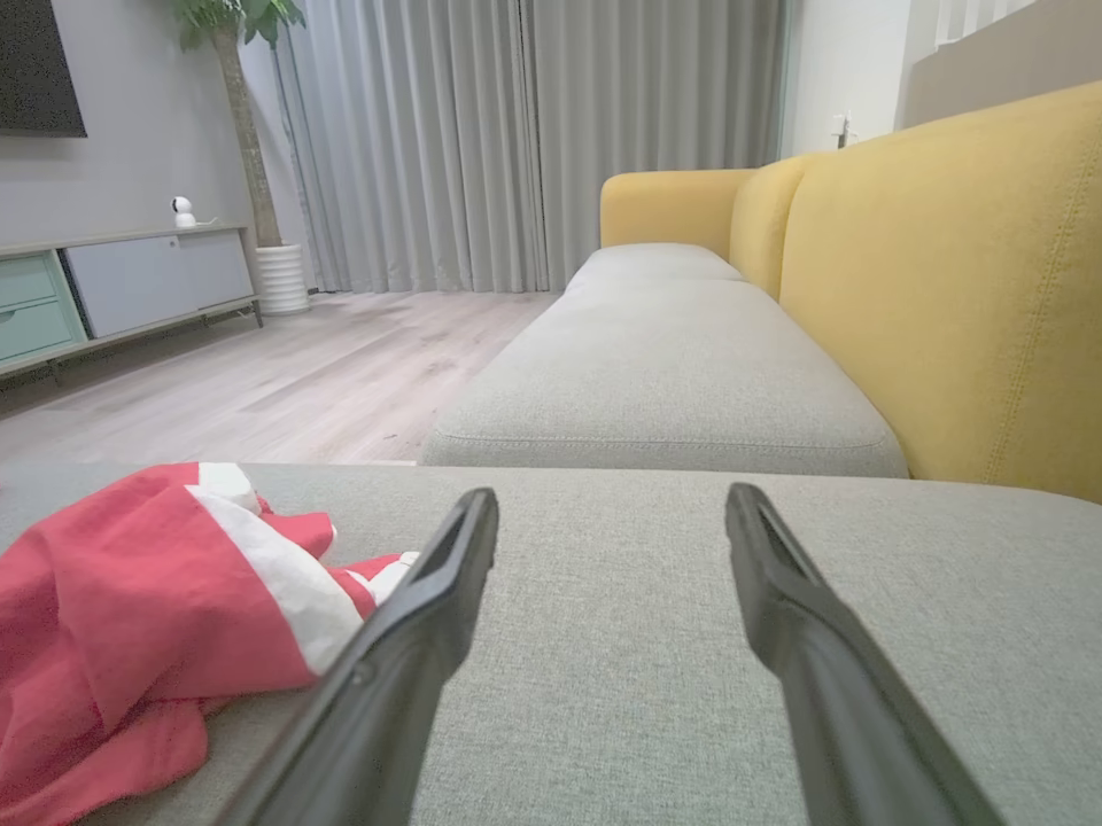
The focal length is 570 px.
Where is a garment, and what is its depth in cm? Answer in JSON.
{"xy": [96, 608], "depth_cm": 19.1}
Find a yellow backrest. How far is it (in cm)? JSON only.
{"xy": [1072, 275], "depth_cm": 46.7}
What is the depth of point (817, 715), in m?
0.068
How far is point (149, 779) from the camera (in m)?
0.194
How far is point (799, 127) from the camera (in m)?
2.682
